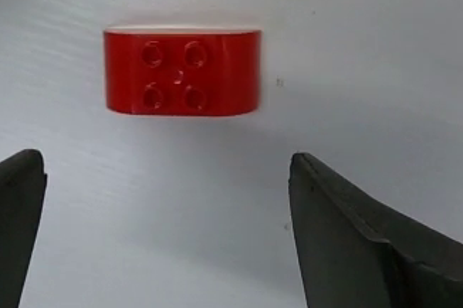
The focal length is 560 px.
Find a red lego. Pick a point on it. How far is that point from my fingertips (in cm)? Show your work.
Where the fingertips would meet: pixel (163, 165), depth ~ 14.9 cm
Red lego: pixel (165, 73), depth ~ 21.2 cm
Ahead = object depth - fingertip depth = 21.2 - 14.9 = 6.3 cm
Right of the fingertips ~ -0.2 cm
Down from the fingertips ~ -2.7 cm
Straight-line distance = sqrt(ahead**2 + right**2 + down**2) = sqrt(6.3**2 + (-0.2)**2 + (-2.7)**2) = 6.9 cm
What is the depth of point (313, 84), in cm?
22.3
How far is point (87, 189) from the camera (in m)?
0.245
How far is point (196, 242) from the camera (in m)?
0.244
